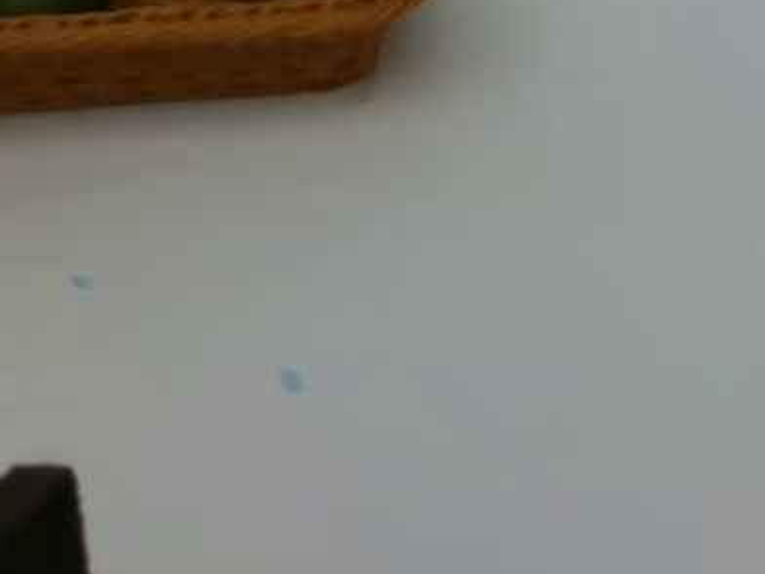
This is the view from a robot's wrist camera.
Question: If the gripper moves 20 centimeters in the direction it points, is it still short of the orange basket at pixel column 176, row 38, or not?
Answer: yes

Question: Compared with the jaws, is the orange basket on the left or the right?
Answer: left

